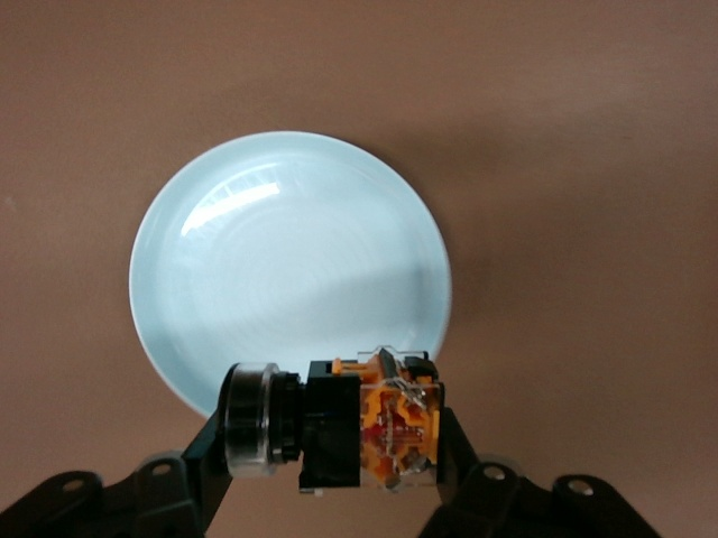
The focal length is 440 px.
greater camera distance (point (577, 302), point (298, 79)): point (577, 302)
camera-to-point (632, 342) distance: 293 mm
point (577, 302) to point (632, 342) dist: 51 mm
